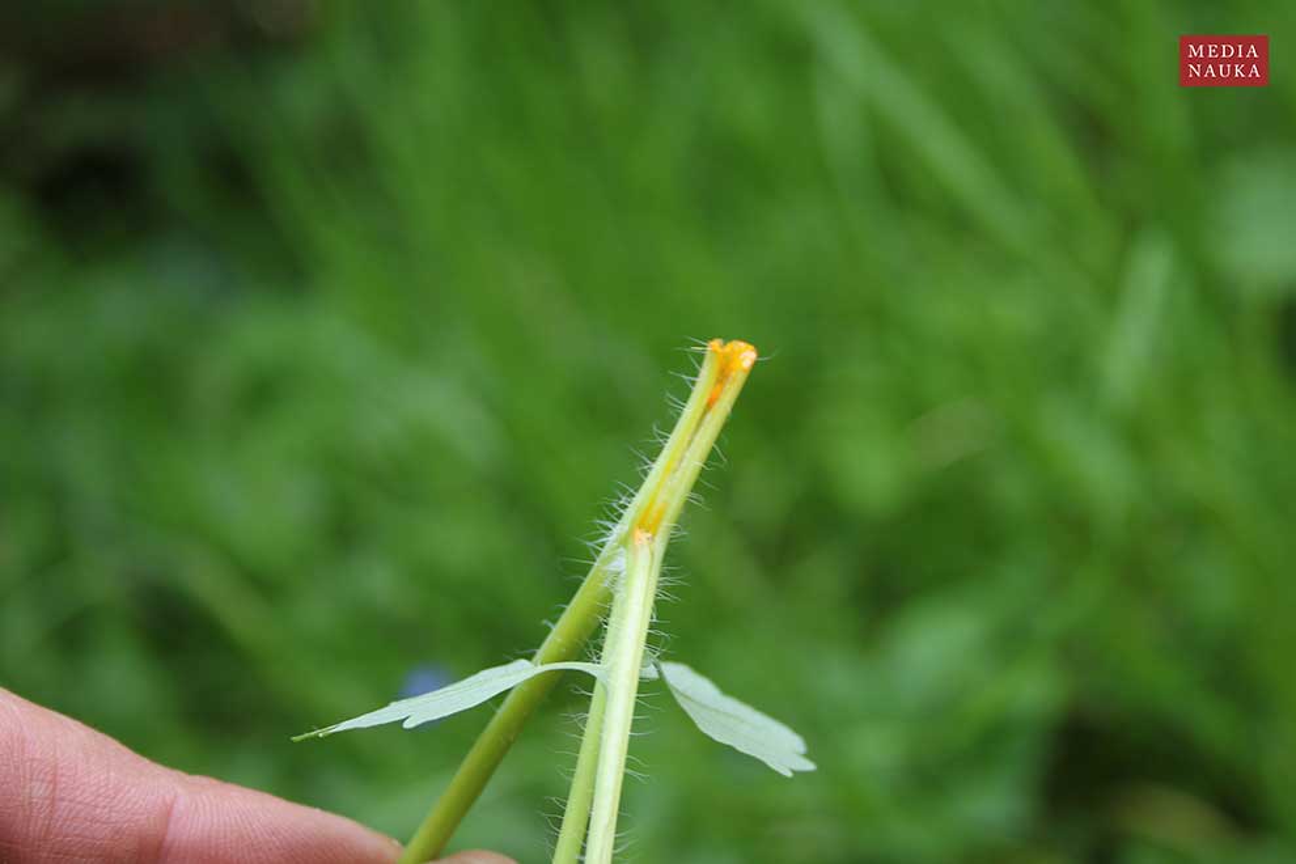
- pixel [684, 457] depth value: 7.4in
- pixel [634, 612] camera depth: 7.2in
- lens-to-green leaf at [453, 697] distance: 7.4in
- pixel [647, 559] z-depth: 7.3in
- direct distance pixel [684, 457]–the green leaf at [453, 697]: 1.2in
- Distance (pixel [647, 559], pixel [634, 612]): 0.2in
